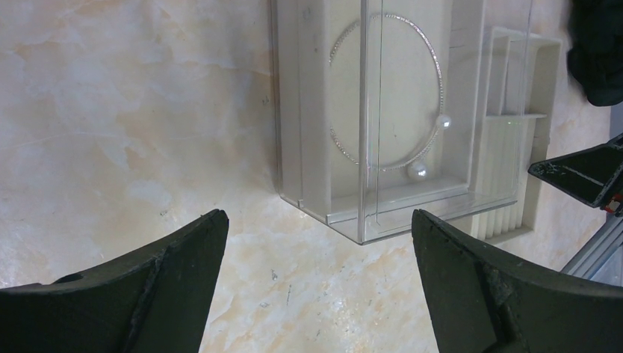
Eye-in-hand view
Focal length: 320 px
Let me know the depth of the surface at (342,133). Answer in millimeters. About 253 millimeters.
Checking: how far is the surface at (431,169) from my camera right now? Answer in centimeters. About 25.4 centimeters.
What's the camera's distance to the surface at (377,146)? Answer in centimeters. About 22.9 centimeters.
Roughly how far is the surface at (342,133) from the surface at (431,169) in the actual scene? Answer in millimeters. About 76 millimeters.
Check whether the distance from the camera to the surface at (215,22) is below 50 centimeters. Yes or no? Yes.
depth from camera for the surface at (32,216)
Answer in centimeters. About 17.6 centimeters.
